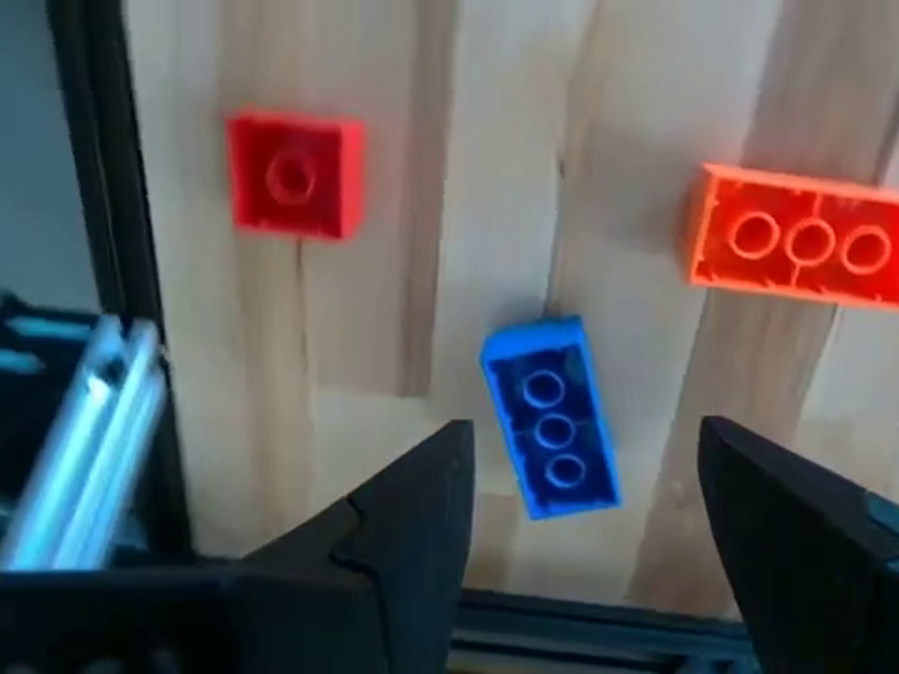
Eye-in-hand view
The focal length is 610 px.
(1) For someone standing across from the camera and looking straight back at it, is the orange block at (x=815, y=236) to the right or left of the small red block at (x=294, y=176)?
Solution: left
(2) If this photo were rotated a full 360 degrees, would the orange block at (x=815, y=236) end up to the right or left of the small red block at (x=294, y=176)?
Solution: right
